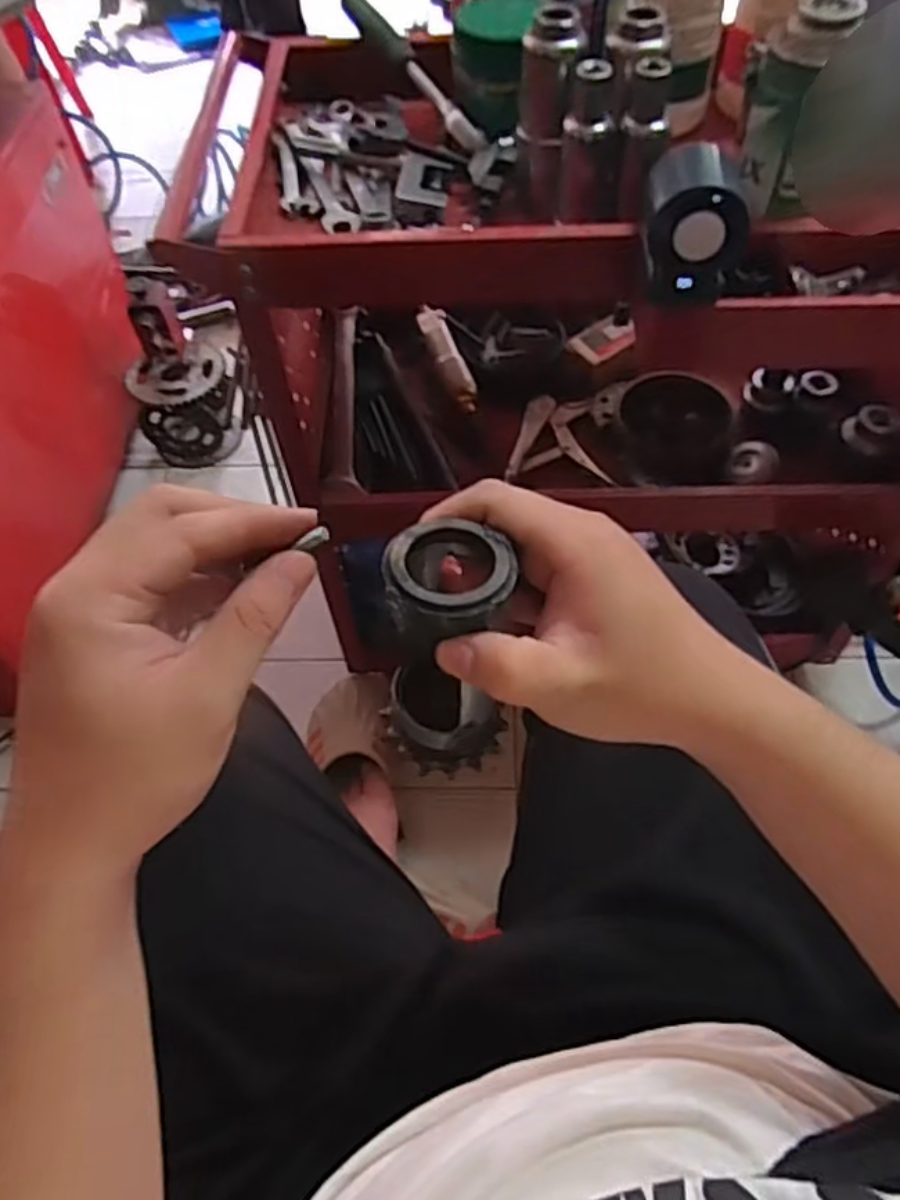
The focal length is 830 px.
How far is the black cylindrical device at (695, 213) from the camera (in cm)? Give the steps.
Opposite edges: (695, 141), (695, 303)
True size across the view ≈ 10.6 cm
Size in the image = 303 - 141 = 162 px
Depth = focal length × true size / size in the image = 830 × 10.6 / 162 = 54.3 cm
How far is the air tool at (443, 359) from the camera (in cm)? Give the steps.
Opposite edges: (423, 306), (471, 412)
True size across the view ≈ 14.2 cm
Size in the image = √((471 - 423)² + (412 - 306)²) = 116 px
Depth = focal length × true size / size in the image = 830 × 14.2 / 116 = 101.6 cm
